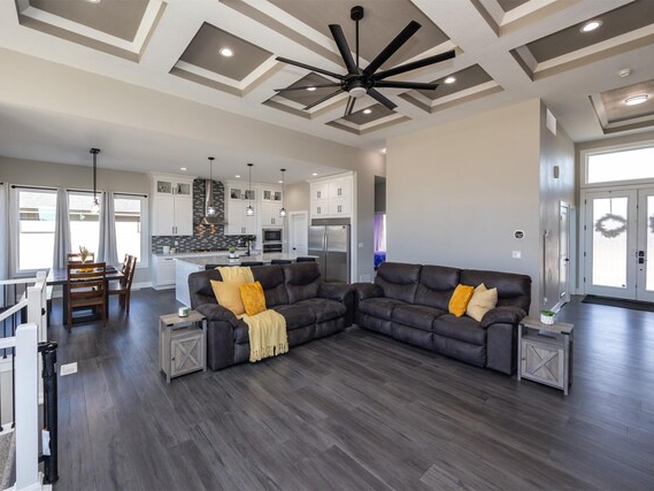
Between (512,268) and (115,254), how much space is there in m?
8.13

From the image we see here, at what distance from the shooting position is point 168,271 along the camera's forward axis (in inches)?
304

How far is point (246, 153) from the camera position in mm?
5615

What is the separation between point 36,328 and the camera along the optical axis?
1486 millimetres

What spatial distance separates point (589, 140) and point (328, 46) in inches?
261

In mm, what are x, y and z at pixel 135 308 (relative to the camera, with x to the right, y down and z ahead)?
(-3658, 1201, 5887)

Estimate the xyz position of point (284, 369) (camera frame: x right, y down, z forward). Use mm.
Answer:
(-471, 1355, 3436)

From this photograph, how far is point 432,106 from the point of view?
524 centimetres

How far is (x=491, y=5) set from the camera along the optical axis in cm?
297

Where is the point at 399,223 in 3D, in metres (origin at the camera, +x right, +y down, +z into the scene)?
(1.44, -0.44, 6.41)

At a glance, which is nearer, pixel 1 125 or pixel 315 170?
pixel 1 125

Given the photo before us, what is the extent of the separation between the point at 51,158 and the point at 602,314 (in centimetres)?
1071

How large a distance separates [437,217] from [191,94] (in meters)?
4.49

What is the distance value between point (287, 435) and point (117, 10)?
4.11 metres

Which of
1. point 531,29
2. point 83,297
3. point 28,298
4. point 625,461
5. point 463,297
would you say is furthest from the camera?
point 83,297

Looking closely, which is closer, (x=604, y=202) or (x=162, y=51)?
(x=162, y=51)

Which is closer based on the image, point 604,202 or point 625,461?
point 625,461

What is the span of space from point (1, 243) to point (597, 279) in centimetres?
1221

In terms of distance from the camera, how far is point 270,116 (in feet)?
17.4

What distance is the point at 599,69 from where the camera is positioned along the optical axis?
12.7ft

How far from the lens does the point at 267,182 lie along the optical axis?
9103 mm

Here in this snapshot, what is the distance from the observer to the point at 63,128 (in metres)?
4.16

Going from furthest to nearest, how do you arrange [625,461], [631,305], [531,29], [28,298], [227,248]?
[227,248] → [631,305] → [531,29] → [28,298] → [625,461]
